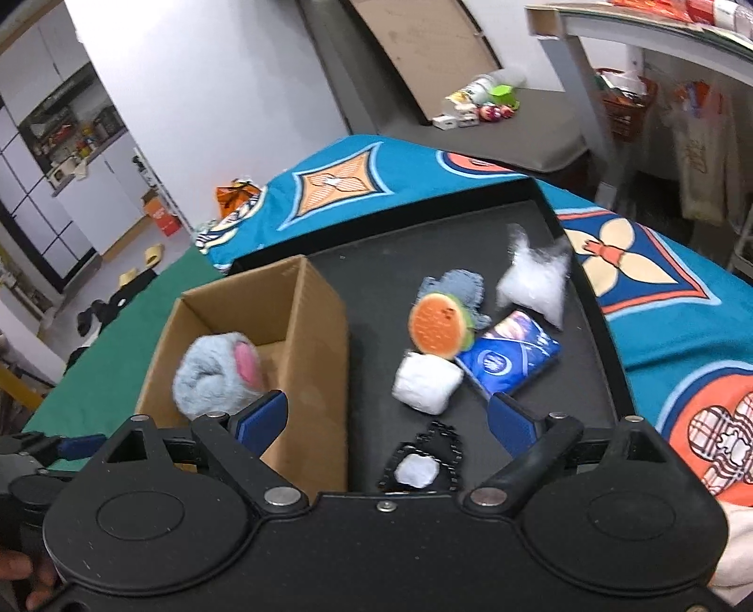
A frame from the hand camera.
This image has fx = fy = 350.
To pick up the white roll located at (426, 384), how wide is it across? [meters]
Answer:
0.045 meters
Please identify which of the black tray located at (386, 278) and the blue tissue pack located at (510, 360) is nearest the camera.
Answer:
the blue tissue pack
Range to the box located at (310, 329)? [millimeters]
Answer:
259 millimeters
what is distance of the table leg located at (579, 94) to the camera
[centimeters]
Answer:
36.3 centimeters
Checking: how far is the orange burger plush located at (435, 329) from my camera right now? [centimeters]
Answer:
28.2 centimeters
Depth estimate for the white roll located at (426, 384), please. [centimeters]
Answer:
25.8 centimeters
